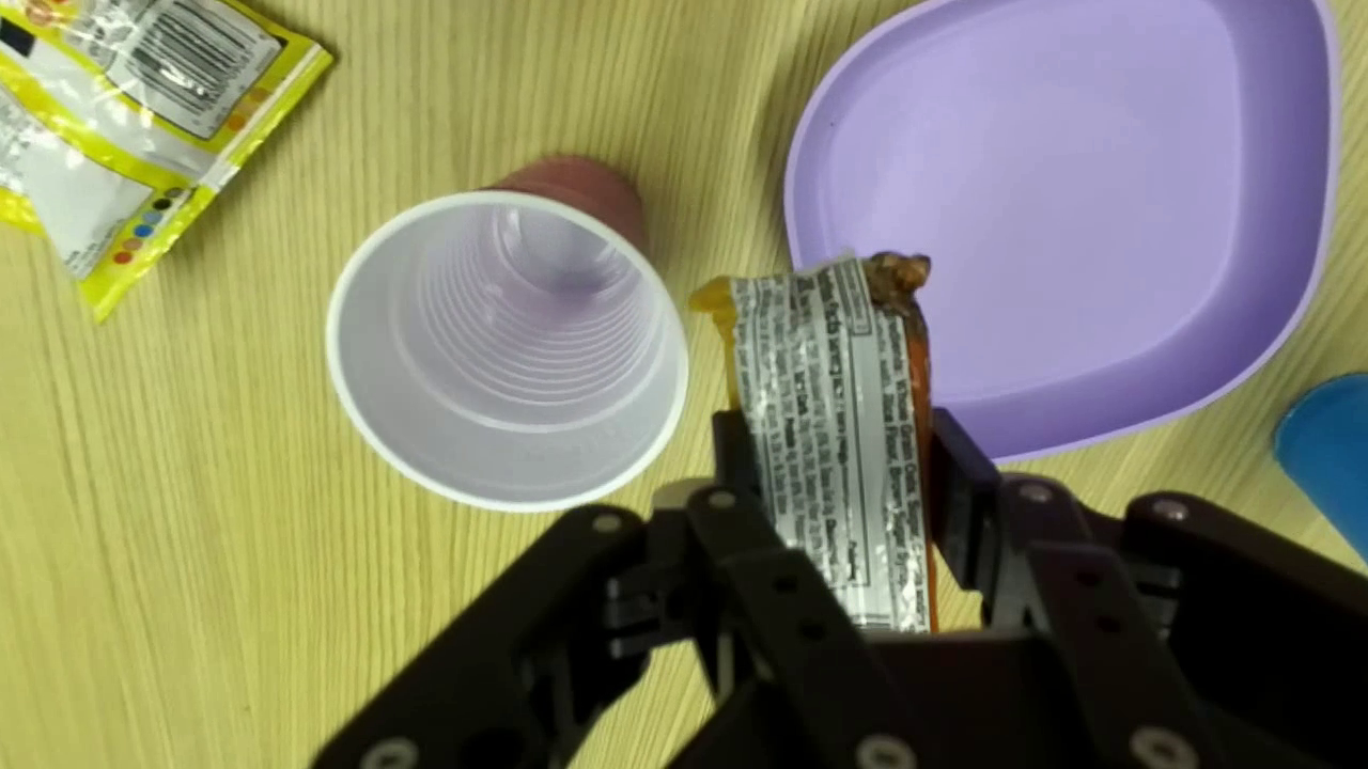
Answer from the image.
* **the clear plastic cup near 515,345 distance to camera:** 27.4 cm
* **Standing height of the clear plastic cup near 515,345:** 11.8 cm
